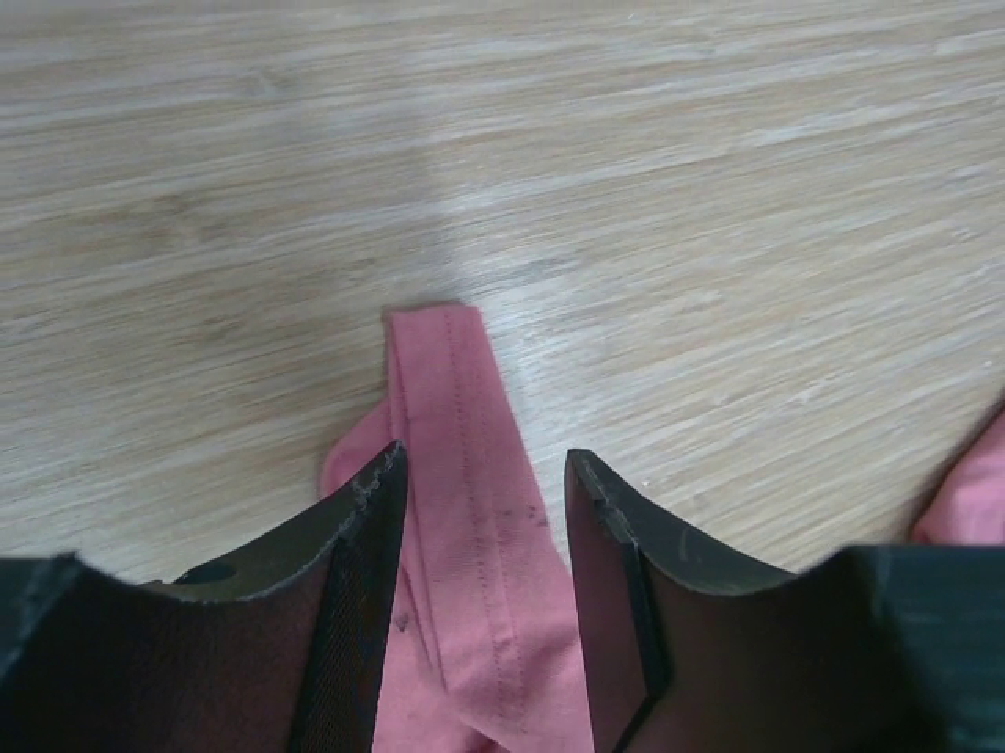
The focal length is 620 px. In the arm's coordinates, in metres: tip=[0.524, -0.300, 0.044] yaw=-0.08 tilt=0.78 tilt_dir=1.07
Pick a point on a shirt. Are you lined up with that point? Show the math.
Shirt: pixel (471, 534)
Where the gripper would land if lowered straight down: (463, 435)
Gap right in the picture ≈ 0.001 m
Gap up in the picture ≈ -0.028 m
Picture right, in the arm's axes = (cos(yaw), sin(yaw)) = (cos(-0.08), sin(-0.08)) = (0.997, -0.080)
Picture up, in the arm's axes = (-sin(yaw), cos(yaw)) = (0.080, 0.997)
Move = gap right × picture right + gap up × picture up = 0.001 × (0.997, -0.080) + (-0.028) × (0.080, 0.997) = (-0.001, -0.028) m
Target = tip + move = (0.524, -0.300) + (-0.001, -0.028) = (0.523, -0.328) m
Length of the move = √((-0.001)² + (-0.028)²) = 0.028 m
Lined up (within 0.02 m)? 0.028 ≥ 0.02, so no
